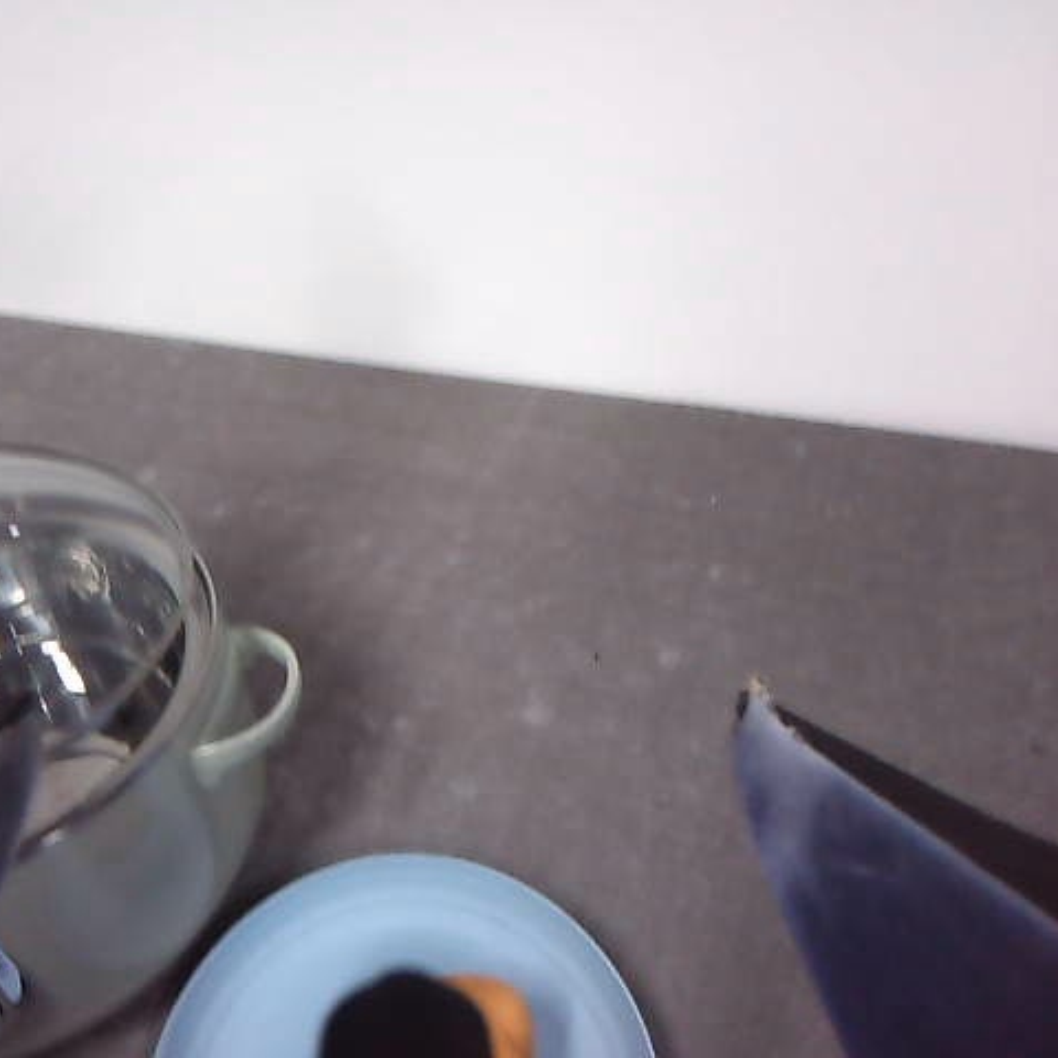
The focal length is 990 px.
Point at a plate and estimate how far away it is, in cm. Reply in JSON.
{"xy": [355, 920], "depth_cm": 45.5}
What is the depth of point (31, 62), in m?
0.809
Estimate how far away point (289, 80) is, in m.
0.740
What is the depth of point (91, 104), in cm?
81.4
